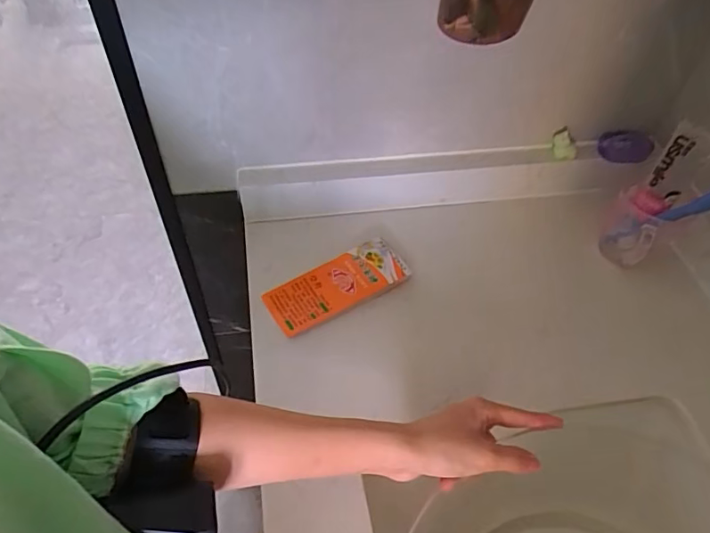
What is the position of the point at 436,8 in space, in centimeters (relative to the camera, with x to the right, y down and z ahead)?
(7.2, -23.0, 46.3)

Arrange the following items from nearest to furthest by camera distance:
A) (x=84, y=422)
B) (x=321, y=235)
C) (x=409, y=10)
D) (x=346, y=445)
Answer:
1. (x=84, y=422)
2. (x=346, y=445)
3. (x=409, y=10)
4. (x=321, y=235)

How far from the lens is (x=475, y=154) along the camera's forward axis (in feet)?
2.013

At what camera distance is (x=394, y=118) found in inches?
22.17

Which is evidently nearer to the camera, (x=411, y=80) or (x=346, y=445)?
(x=346, y=445)

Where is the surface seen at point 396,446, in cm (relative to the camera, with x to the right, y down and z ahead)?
(2.9, 12.4, 34.5)

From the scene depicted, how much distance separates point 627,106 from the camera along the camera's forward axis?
628 millimetres

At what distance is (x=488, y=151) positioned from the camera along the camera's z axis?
2.015 ft

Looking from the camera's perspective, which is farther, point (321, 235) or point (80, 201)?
point (80, 201)

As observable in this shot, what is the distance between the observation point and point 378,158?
0.588 m

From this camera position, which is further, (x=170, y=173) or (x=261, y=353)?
(x=170, y=173)

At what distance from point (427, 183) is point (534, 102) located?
152 millimetres

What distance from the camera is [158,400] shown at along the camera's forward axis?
0.295 m

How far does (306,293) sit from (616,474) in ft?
1.102

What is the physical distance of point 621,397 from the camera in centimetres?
48.0

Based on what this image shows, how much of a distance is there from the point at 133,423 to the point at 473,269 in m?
0.411

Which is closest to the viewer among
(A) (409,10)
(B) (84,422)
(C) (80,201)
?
(B) (84,422)

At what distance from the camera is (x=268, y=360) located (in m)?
0.487

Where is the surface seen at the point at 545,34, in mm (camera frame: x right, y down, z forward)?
(184, -224, 505)

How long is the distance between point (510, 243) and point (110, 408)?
0.480 meters

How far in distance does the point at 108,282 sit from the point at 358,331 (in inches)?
52.58

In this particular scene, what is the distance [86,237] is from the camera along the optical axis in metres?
1.637

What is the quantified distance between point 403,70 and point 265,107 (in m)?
0.144
